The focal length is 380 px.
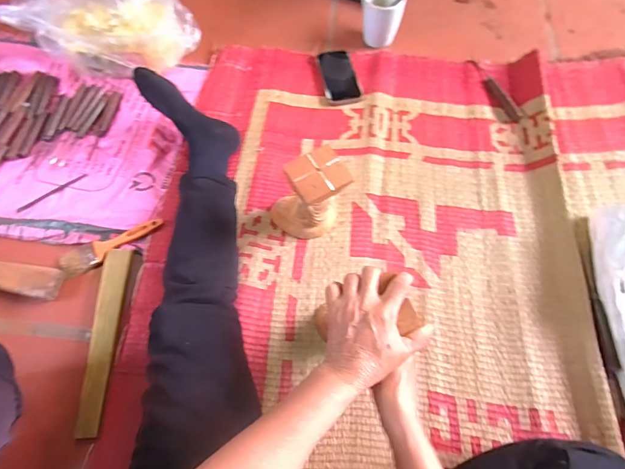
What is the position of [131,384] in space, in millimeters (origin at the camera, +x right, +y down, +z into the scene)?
(-269, 221, 551)

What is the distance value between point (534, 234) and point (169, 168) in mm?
665

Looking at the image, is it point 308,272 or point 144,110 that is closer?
point 308,272

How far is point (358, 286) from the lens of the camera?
445mm

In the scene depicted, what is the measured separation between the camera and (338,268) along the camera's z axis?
0.644 meters

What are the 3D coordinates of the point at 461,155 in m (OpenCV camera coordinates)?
(0.284, -0.151, 0.747)

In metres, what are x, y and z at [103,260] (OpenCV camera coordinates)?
(-0.352, 0.044, 0.624)

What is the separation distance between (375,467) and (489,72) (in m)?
0.773

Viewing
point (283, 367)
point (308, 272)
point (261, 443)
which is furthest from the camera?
point (308, 272)

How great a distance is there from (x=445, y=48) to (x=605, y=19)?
1.190 feet

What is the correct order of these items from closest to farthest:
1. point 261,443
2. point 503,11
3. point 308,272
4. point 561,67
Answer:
point 261,443
point 308,272
point 561,67
point 503,11

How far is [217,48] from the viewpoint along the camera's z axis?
33.47 inches

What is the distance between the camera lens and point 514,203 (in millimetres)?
705

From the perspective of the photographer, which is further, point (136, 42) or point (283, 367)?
point (136, 42)

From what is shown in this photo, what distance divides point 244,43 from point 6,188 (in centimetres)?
56.8

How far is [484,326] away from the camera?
0.612m

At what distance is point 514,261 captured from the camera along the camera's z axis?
2.145 feet

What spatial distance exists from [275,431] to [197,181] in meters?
0.417

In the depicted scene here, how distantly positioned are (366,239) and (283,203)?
0.158 m

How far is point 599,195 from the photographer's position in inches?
27.80

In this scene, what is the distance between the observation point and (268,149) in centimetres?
73.7

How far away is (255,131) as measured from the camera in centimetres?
75.4

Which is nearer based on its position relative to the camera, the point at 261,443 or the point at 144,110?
the point at 261,443
